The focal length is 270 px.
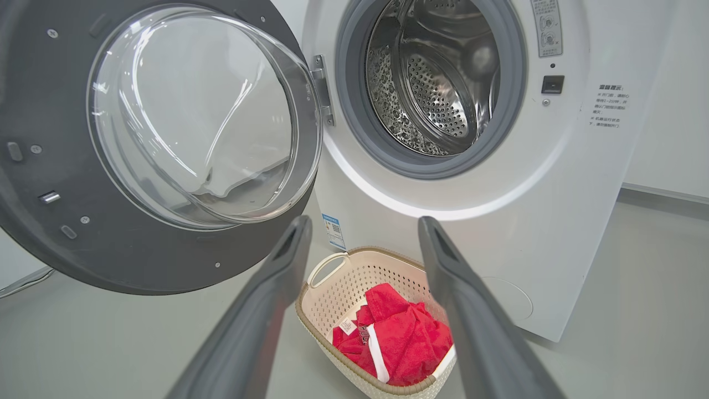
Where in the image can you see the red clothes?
(396, 338)

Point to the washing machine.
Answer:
(554,183)

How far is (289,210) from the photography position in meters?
0.503

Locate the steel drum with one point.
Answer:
[437,83]

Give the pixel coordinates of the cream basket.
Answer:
(330, 323)
